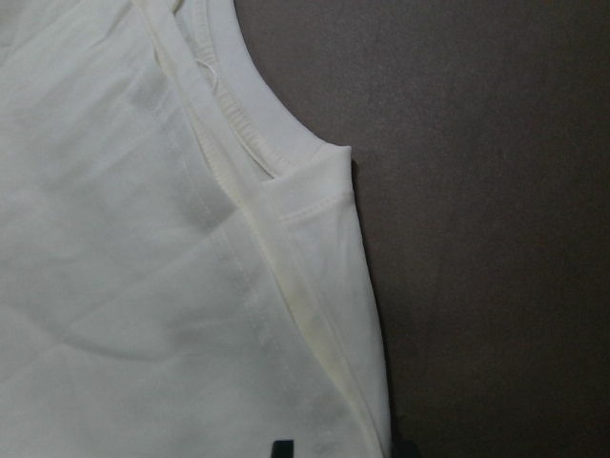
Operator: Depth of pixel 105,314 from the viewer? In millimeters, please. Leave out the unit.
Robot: 212
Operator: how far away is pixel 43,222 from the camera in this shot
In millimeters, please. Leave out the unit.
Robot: 242
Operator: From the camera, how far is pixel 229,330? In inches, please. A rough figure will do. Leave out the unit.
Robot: 7
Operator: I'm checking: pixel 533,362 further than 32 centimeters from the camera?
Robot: nope
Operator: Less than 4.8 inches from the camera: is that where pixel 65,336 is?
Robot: nope
